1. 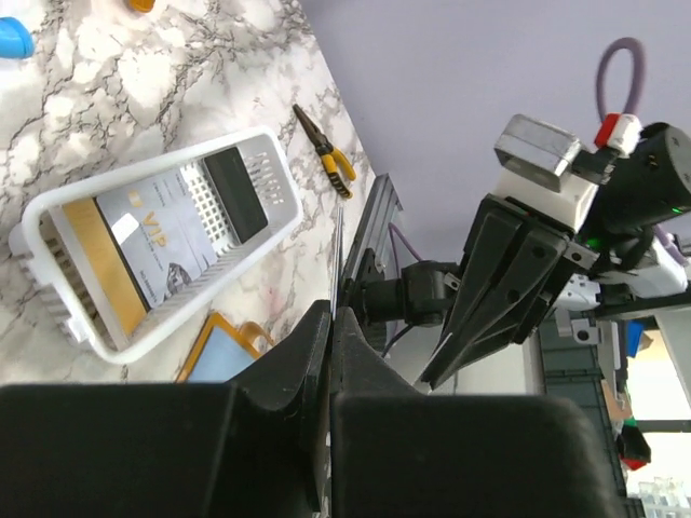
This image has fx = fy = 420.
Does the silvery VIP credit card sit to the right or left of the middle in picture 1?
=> left
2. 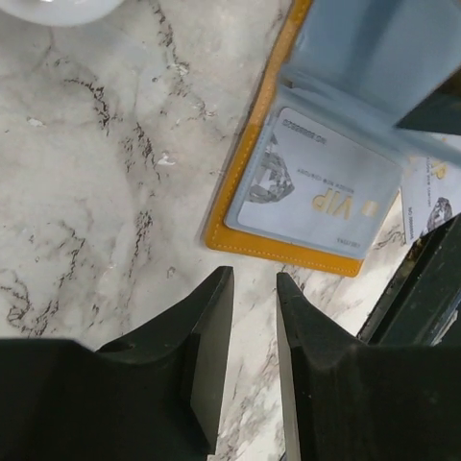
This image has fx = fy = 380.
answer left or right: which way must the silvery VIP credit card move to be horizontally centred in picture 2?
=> left
